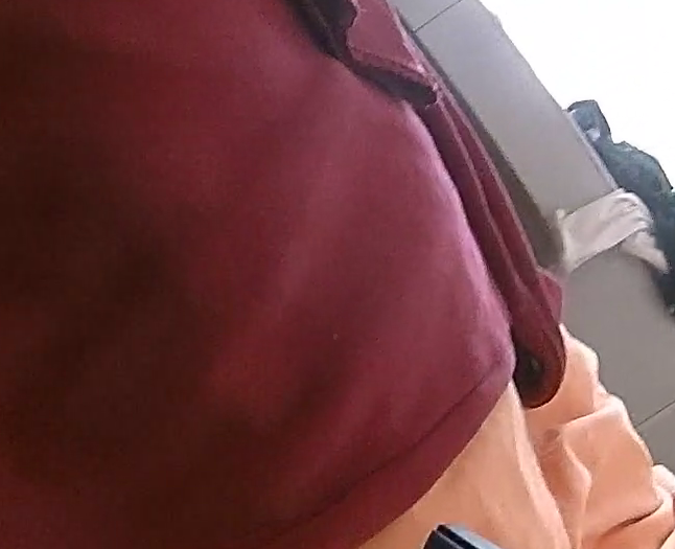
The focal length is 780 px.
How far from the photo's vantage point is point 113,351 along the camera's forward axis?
151 mm

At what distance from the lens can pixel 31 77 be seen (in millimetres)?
149

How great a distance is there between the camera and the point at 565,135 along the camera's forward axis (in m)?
1.87

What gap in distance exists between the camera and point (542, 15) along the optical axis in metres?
2.58

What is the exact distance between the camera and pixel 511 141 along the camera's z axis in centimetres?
189.6

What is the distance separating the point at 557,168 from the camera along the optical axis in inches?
73.87

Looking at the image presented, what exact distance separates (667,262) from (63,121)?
186.2 cm

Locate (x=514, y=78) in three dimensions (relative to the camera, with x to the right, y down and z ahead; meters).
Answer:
(0.457, -0.490, 1.887)

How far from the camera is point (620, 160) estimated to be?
75.56 inches

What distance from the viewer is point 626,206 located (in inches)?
70.93

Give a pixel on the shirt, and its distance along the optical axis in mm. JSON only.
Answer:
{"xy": [84, 162], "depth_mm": 151}

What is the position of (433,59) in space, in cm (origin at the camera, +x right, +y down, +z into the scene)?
(25.6, -54.4, 192.1)
